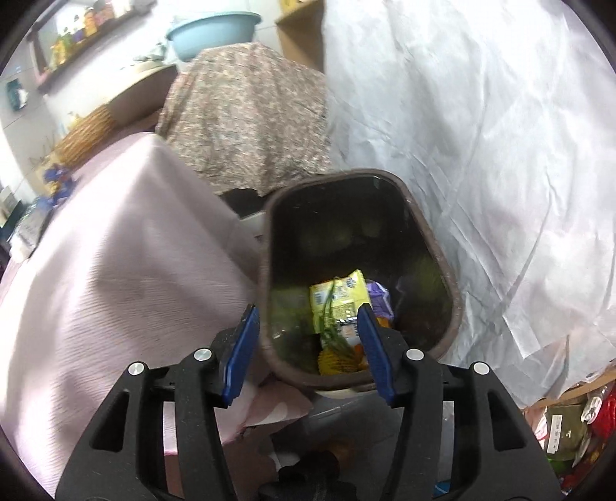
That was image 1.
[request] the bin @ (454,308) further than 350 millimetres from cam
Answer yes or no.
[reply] No
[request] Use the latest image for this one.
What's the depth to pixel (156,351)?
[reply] I'd say 127 millimetres.
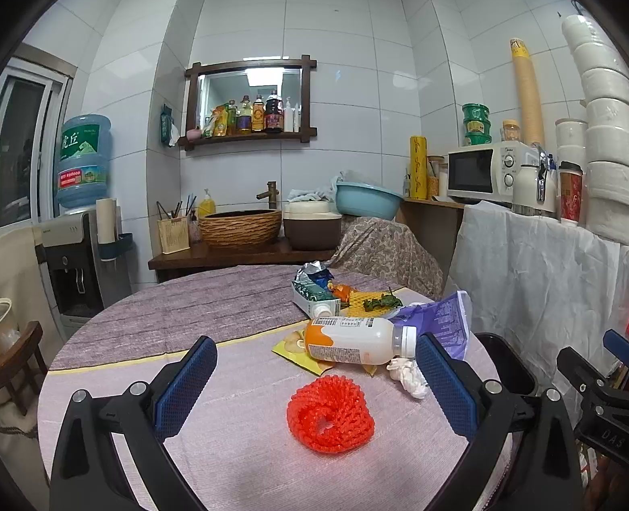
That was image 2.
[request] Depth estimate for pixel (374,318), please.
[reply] Around 290 millimetres.
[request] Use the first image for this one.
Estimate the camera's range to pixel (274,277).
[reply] Close to 284 millimetres.
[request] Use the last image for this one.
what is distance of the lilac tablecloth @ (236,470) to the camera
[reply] About 151 millimetres from the camera.
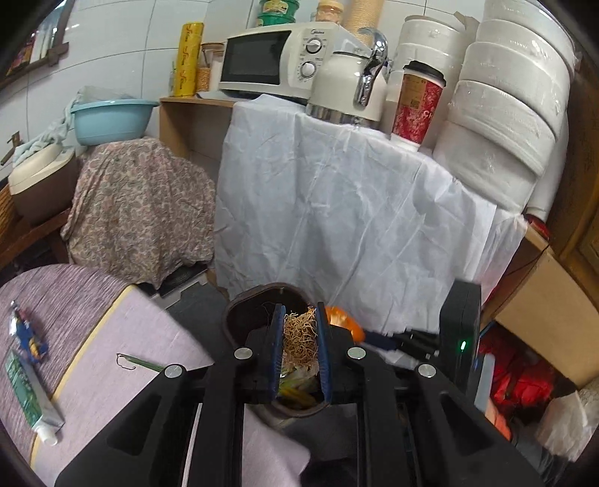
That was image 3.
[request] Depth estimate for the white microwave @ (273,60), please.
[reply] The depth is 483 millimetres.
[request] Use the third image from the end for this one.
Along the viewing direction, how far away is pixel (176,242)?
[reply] The camera is 187 millimetres from pixel (176,242).
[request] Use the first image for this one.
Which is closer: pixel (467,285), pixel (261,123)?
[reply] Closer: pixel (467,285)
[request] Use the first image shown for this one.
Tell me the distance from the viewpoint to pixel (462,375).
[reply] I'd say 59 millimetres.
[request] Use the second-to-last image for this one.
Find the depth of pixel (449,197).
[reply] It's roughly 1066 millimetres from the lens.
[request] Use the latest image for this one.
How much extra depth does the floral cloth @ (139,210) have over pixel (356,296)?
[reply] 125 millimetres farther.
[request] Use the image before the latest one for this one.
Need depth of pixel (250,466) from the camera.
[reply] 159 millimetres or so.
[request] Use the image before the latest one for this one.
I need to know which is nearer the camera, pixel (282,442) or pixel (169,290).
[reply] It's pixel (282,442).
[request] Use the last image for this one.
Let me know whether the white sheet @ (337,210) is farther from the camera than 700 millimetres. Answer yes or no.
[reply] No
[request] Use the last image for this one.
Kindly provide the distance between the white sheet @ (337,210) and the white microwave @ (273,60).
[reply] About 485 millimetres apart.
